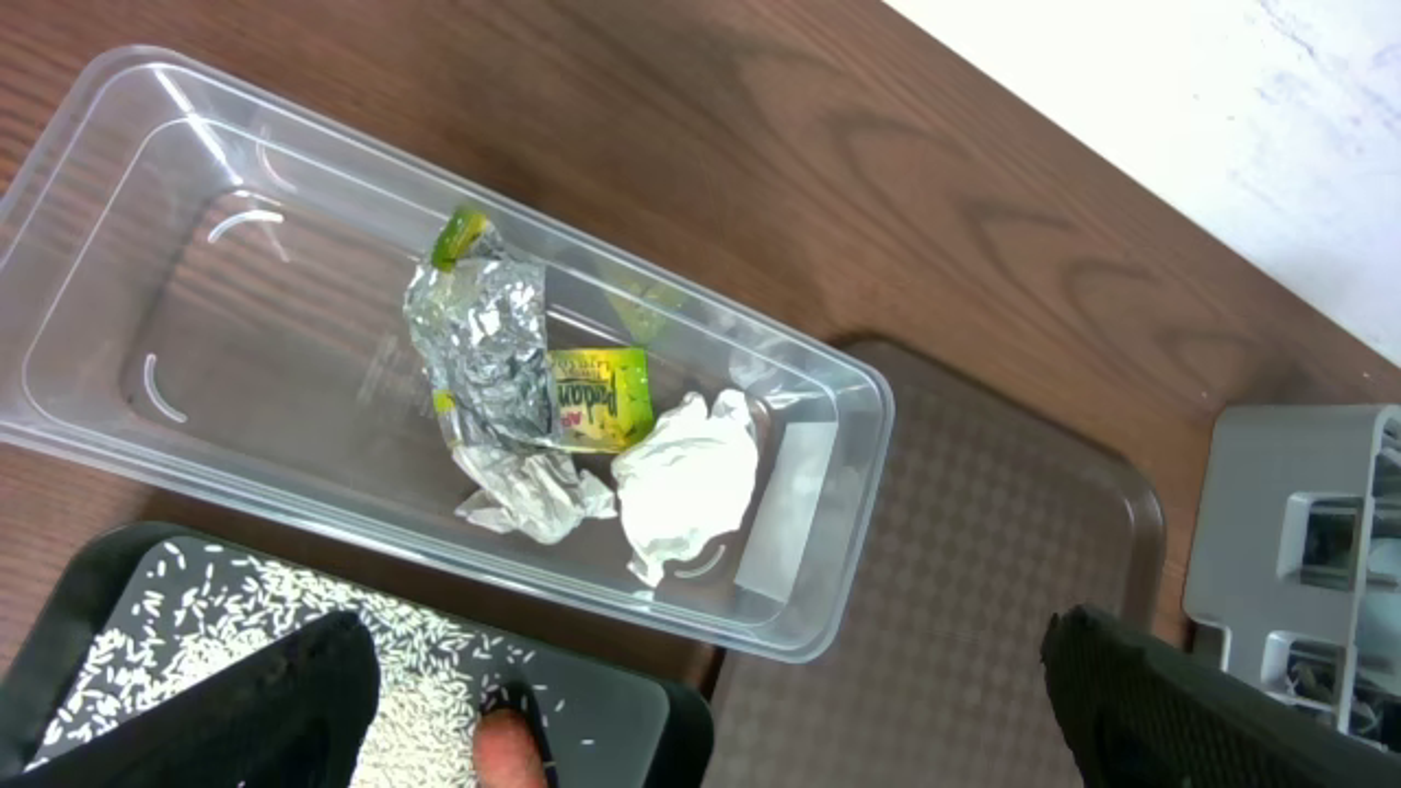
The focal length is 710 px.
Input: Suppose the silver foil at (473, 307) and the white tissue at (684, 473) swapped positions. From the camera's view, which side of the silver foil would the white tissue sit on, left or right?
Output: left
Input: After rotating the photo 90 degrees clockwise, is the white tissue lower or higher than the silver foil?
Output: lower
